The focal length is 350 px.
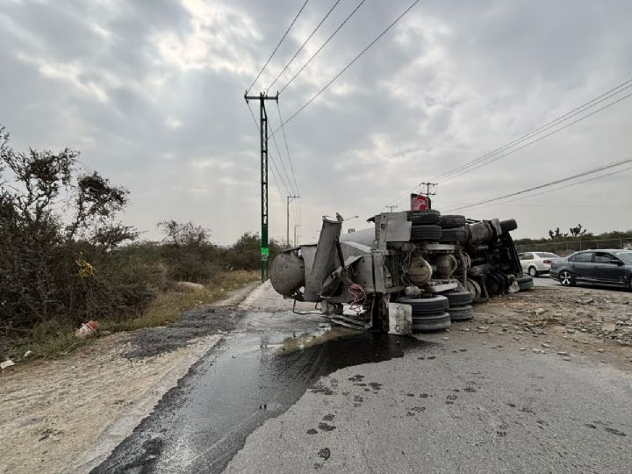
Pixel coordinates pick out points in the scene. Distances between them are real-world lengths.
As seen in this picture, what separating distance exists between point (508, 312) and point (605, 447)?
539 centimetres

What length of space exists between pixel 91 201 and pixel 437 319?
301 inches

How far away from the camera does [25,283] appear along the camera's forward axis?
6.78m

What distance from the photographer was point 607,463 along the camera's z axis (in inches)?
86.7

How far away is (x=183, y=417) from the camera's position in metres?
3.14

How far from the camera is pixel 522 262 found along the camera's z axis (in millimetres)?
18960

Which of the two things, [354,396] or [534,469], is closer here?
[534,469]

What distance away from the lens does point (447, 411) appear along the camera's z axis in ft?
9.98

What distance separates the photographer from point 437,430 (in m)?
2.72

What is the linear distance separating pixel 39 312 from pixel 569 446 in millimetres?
8268

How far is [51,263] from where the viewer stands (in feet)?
23.9

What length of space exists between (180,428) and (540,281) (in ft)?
55.2

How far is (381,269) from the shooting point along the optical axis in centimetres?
593

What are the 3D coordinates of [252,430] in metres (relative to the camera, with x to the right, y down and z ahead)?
(-0.50, 1.55, 2.85)

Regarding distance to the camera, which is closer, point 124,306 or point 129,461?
point 129,461

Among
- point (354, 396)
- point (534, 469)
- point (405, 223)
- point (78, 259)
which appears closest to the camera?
point (534, 469)

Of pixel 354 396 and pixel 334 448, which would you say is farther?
pixel 354 396

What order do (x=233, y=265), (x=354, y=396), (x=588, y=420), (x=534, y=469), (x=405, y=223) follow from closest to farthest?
(x=534, y=469)
(x=588, y=420)
(x=354, y=396)
(x=405, y=223)
(x=233, y=265)

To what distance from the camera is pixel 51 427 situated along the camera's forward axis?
3016 millimetres

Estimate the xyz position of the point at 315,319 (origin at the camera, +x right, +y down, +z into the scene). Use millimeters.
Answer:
(11, 1843, 7833)

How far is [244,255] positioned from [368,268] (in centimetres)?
2748

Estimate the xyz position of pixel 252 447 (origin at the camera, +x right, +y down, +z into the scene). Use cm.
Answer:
(-45, 153, 259)

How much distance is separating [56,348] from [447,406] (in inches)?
221
